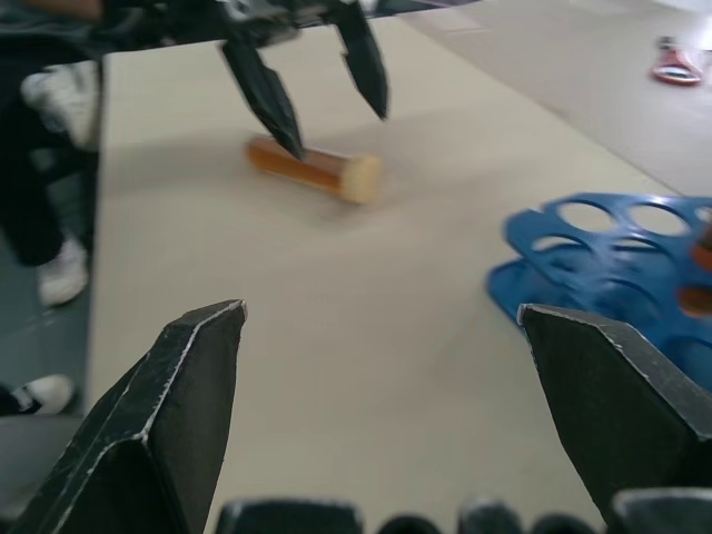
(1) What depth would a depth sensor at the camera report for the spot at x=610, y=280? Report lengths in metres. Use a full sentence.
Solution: The z-distance from the camera to the spot at x=610, y=280 is 0.198 meters.
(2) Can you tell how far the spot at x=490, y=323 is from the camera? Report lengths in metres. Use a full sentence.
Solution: Looking through the camera, the spot at x=490, y=323 is about 0.236 meters away.
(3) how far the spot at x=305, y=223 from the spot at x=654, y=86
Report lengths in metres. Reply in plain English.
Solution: Straight-line distance, the spot at x=305, y=223 to the spot at x=654, y=86: 0.413 meters.
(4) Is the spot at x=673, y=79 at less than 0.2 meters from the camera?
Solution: nope
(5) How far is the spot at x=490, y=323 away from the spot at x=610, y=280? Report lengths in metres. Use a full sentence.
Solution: The spot at x=610, y=280 lies at a distance from the spot at x=490, y=323 of about 0.062 meters.
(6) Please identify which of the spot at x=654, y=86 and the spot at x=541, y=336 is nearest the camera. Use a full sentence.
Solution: Weighing the spot at x=654, y=86 against the spot at x=541, y=336 for camera distance, the nearer is the spot at x=541, y=336.
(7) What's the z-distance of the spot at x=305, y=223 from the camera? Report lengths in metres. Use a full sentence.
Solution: The distance between the camera and the spot at x=305, y=223 comes out to 0.294 meters.
